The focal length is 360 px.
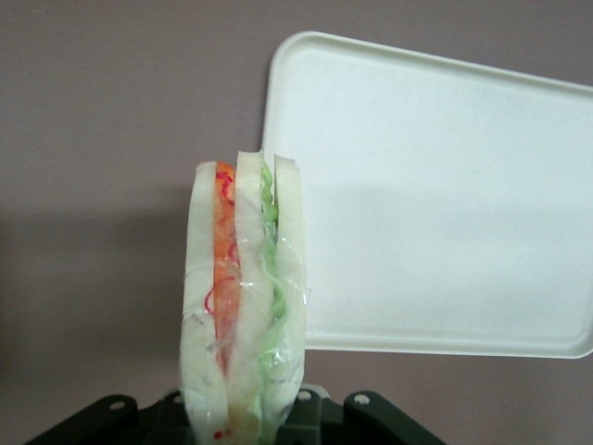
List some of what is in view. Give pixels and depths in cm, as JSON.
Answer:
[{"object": "sandwich", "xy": [242, 298], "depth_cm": 10.7}]

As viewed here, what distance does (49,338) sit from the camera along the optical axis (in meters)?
0.30

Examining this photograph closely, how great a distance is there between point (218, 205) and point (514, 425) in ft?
1.44

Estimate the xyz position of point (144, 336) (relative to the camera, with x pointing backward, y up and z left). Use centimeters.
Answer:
(-31.1, -9.6, 13.5)

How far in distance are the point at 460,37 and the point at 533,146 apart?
0.12 m

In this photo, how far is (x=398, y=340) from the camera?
1.138ft

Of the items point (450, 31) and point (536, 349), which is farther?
point (536, 349)

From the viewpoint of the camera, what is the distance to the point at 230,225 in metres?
0.12

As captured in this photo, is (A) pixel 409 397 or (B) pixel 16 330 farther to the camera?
(A) pixel 409 397

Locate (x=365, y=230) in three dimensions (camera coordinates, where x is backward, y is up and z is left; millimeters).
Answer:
(-322, -3, -60)

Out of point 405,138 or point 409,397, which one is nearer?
point 405,138

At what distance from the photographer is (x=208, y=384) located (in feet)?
0.32

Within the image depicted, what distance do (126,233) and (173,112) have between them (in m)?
0.10

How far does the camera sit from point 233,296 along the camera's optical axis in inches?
4.20

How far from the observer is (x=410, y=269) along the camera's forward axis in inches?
13.23

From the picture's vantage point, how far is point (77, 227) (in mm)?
288

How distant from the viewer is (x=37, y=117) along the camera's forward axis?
270 millimetres

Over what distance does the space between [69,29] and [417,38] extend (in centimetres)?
27.4
